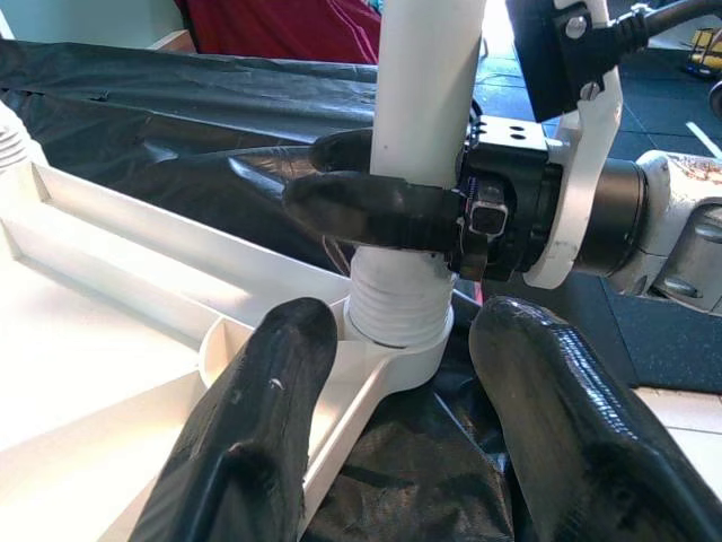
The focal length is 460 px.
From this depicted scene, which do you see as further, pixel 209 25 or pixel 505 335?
pixel 209 25

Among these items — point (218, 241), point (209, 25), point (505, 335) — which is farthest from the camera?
point (209, 25)

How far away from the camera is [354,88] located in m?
0.489

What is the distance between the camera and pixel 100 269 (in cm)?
25.1

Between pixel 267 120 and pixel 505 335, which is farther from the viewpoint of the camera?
pixel 267 120

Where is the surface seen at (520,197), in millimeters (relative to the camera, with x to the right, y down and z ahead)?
(54, -26, 164)

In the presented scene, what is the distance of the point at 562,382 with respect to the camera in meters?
0.068

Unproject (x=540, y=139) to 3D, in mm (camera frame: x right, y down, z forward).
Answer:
(62, -47, 167)

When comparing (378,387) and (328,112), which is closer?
(378,387)

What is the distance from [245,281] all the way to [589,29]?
0.185 meters

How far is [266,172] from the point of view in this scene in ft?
1.066

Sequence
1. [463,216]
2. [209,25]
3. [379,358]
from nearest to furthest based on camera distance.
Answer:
[463,216], [379,358], [209,25]

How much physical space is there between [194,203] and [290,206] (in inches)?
6.34

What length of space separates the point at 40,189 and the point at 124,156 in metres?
0.077

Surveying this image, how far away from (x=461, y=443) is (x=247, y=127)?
32.3 centimetres

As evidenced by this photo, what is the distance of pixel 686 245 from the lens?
163 millimetres

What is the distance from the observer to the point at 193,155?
14.52 inches

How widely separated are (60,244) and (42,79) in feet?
1.017

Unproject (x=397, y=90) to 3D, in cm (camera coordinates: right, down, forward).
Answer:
(1.0, -6.1, 15.8)

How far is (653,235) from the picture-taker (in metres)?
0.165

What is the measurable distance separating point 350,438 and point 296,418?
123 millimetres

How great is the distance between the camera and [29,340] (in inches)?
9.09

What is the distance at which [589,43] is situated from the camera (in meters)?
0.133
